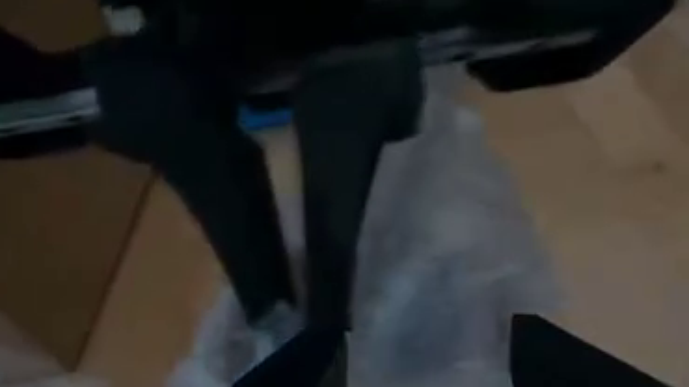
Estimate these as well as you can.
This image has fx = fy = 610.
Given point (581,276) and point (384,140), the farther one from the lens is point (581,276).
The camera sees point (243,246) at a depth of 152 millimeters.
Compared with point (647,8), point (107,328) is farther from the lens by 250 millimeters.
The depth of point (256,248) is 151 millimeters.
Along the camera's viewing axis, point (179,75) is 148 millimeters out.
